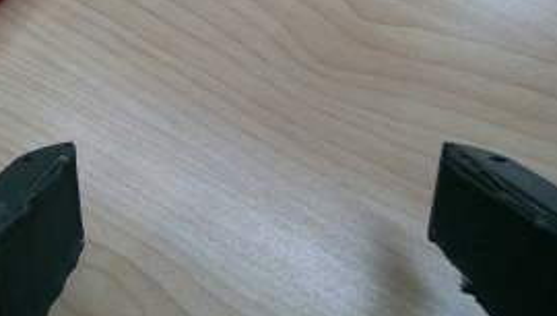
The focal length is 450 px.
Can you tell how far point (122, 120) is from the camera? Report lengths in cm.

About 13.2 cm.

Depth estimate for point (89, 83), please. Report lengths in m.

About 0.137 m.

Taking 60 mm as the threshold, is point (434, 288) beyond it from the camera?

Yes.

